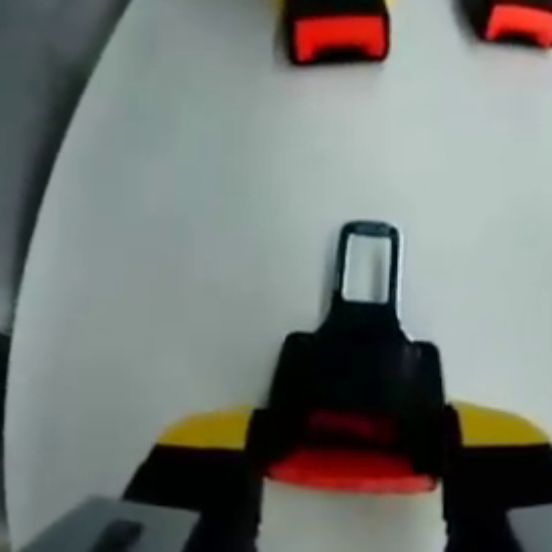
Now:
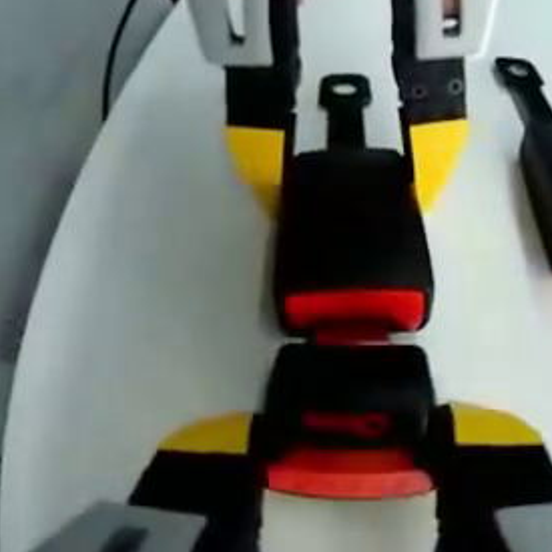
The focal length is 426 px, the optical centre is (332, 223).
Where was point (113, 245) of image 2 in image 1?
[159, 38]
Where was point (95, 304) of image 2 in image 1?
[145, 69]
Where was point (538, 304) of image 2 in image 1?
[466, 63]
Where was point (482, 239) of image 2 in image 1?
[427, 23]
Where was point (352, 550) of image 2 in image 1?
[338, 188]
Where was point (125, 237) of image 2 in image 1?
[168, 32]
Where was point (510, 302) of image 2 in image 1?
[448, 54]
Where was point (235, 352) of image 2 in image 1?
[253, 77]
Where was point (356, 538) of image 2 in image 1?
[341, 179]
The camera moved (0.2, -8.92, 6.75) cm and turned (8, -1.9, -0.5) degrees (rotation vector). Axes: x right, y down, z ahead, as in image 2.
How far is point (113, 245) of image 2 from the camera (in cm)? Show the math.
Match in image 1: (159, 38)
Lens distortion: too large to triangulate
Depth ≈ 17.0 cm
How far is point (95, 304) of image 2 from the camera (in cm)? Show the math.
Match in image 1: (145, 69)
Lens distortion: too large to triangulate
Depth ≈ 15.3 cm
